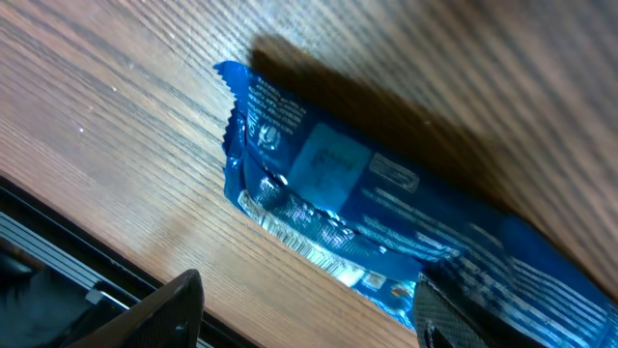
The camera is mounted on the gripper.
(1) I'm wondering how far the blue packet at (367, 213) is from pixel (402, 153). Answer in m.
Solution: roughly 0.026 m
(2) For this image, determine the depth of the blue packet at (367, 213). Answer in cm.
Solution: I'd say 9.6 cm.
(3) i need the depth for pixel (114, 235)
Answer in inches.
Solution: Its depth is about 9.6 in.
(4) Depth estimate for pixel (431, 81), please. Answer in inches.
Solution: The depth is 3.5 in.
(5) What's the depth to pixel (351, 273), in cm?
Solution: Approximately 10.9 cm.
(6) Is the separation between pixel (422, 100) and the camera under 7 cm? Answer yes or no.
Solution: No.
